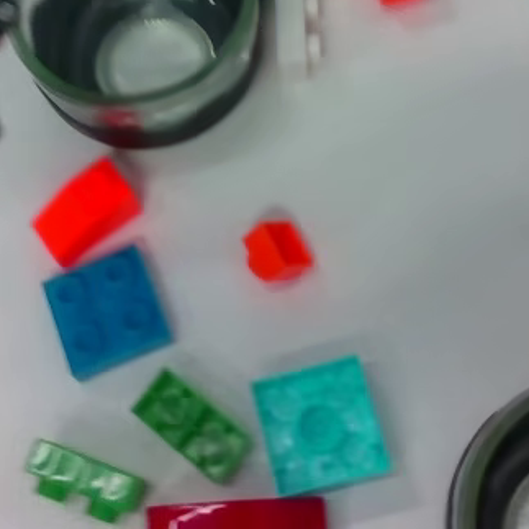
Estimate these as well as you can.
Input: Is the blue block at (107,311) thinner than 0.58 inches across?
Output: Nope.
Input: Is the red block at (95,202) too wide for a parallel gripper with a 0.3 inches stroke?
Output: Yep.
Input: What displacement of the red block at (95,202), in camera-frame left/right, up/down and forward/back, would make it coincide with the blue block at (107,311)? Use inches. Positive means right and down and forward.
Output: [0.2, 1.3, -0.3]
